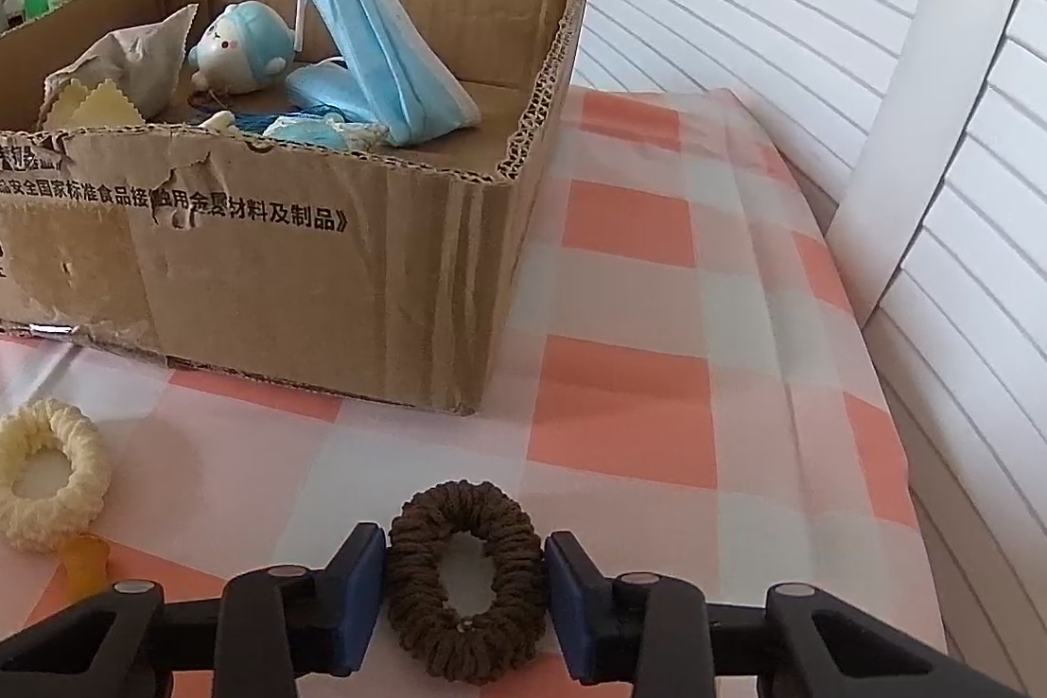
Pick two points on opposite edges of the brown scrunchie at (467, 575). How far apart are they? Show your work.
True span: about 4.5 cm
Edges: (466, 481), (466, 680)
Apparent span = 680 - 481 = 199 px
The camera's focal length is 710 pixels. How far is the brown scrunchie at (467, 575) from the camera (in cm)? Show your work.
Distance from the camera = focal length * true span / apparent span = 710 * 4.5 / 199 = 16.1 cm
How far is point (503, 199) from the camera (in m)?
0.15
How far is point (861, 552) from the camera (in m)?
0.18
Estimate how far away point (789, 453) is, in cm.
20.6
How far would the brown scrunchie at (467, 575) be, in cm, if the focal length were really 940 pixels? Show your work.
Distance from the camera = focal length * true span / apparent span = 940 * 4.5 / 199 = 21.3 cm
